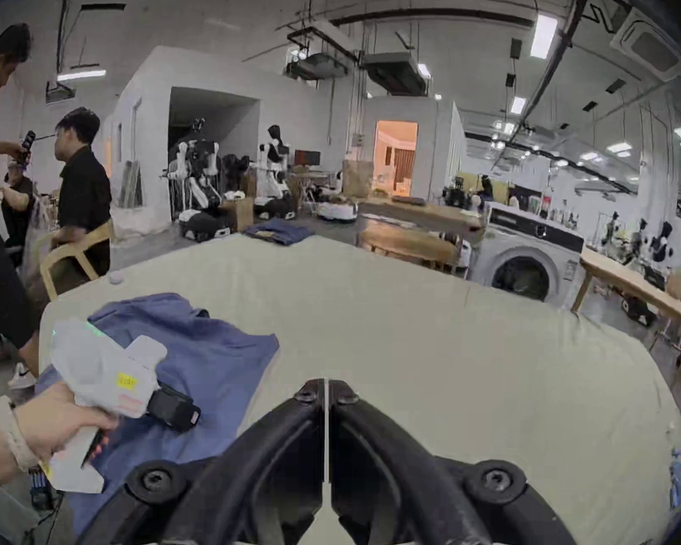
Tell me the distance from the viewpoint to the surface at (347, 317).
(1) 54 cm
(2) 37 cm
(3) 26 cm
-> (1)
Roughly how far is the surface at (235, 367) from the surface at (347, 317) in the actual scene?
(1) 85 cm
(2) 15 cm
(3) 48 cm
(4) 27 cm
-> (4)
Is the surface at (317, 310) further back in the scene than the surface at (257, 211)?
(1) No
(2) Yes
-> (1)
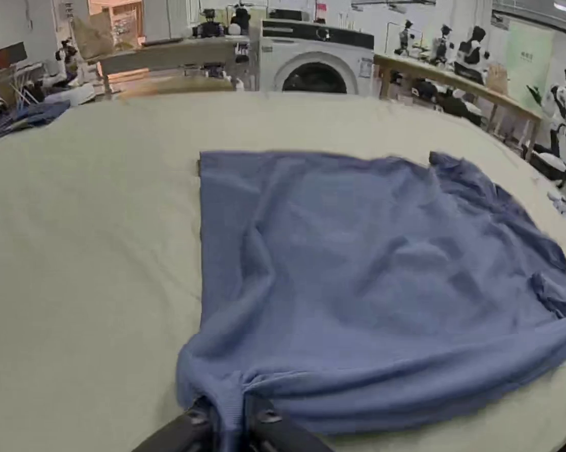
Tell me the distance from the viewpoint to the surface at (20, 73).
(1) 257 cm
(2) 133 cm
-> (1)
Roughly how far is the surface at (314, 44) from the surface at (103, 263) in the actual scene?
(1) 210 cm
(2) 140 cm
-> (2)
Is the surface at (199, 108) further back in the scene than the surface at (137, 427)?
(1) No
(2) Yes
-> (2)
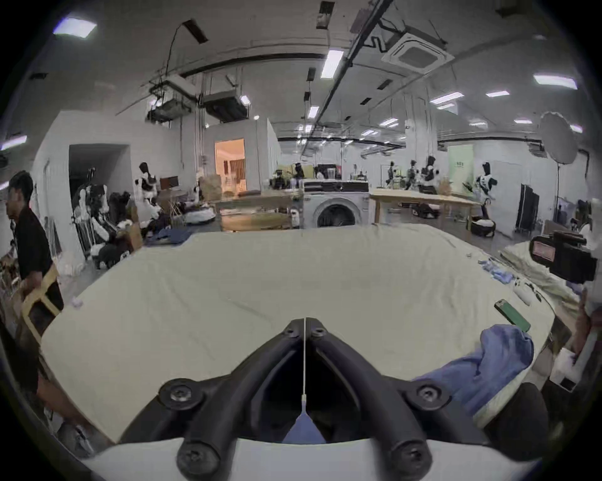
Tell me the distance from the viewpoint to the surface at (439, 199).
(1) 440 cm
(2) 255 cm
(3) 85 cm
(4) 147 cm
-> (4)
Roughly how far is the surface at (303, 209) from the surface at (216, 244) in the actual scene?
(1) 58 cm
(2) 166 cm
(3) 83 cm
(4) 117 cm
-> (3)
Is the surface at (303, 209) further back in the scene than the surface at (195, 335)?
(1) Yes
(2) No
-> (1)
